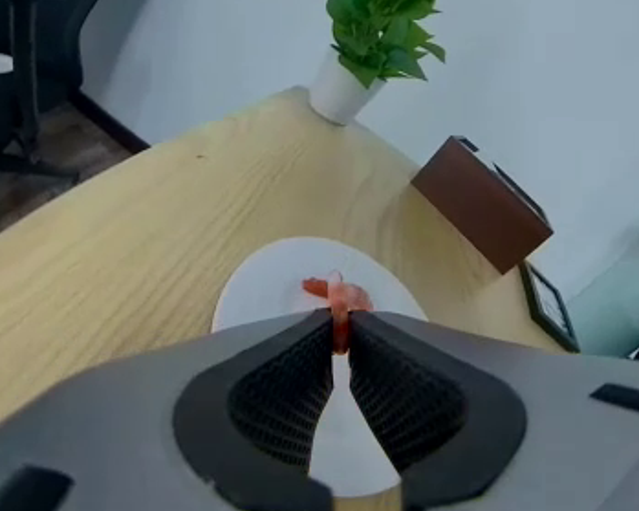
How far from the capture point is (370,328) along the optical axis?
98mm

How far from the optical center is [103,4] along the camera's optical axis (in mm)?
649

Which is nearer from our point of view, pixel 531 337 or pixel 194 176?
pixel 194 176

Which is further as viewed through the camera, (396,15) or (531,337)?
(531,337)

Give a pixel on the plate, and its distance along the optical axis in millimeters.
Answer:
[266, 282], 168 millimeters

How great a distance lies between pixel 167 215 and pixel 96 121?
4.606 ft

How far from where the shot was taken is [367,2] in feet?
0.720

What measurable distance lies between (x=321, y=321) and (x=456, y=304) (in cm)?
21.4

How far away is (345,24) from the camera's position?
277 mm

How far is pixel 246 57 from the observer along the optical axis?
714mm

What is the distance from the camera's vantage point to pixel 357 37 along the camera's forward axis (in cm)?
27.9

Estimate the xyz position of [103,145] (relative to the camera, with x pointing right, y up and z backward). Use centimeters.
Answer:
(-97.6, 42.3, -99.6)

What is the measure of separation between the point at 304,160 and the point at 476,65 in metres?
0.670

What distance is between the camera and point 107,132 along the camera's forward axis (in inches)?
40.72

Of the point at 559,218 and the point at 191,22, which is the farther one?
the point at 559,218

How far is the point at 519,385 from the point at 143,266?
0.539 ft

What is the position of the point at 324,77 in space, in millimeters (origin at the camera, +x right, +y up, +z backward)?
(5, 258, -347)

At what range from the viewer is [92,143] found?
3.172ft
